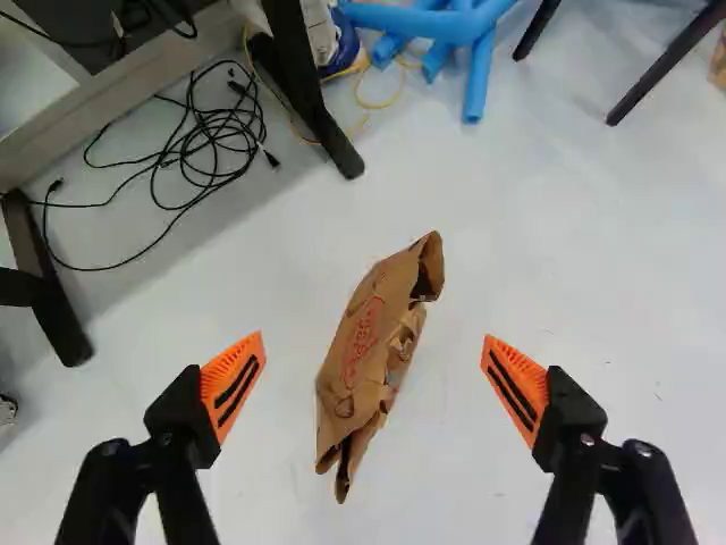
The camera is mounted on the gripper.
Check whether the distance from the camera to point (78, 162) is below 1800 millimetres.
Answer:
Yes
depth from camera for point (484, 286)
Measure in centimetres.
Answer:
71.8 centimetres
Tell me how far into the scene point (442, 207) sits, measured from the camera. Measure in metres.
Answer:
0.757 metres
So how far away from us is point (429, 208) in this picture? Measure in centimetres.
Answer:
75.7 centimetres
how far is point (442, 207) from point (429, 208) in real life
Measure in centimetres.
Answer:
3.8 centimetres
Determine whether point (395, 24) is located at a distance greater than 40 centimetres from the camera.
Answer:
Yes
